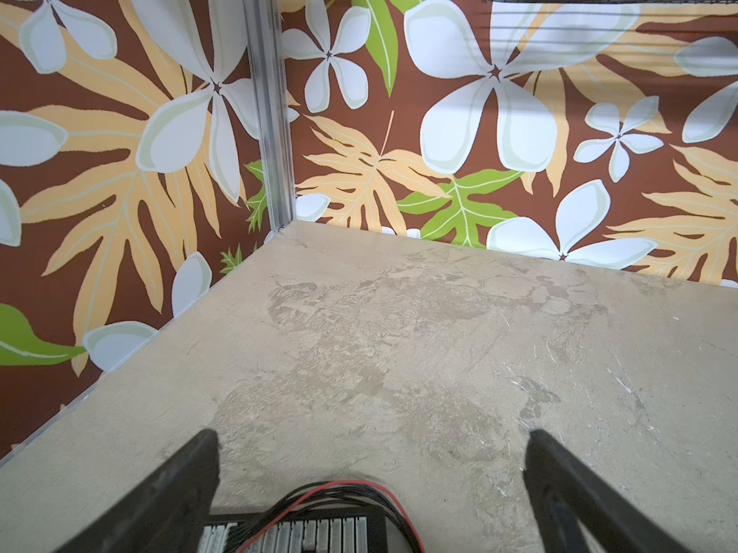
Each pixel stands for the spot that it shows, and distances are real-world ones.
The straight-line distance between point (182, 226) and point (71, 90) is 0.15 m.
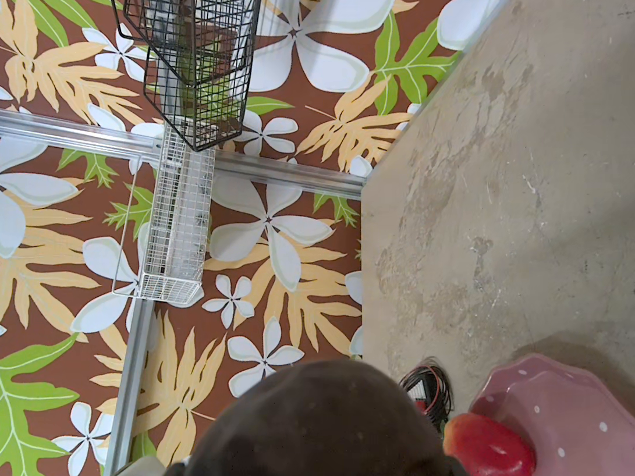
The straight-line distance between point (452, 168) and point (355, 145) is 0.29 m.
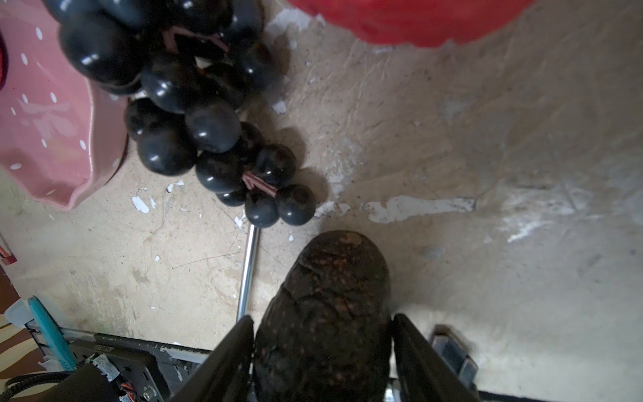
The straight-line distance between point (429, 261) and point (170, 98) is 0.12 m.
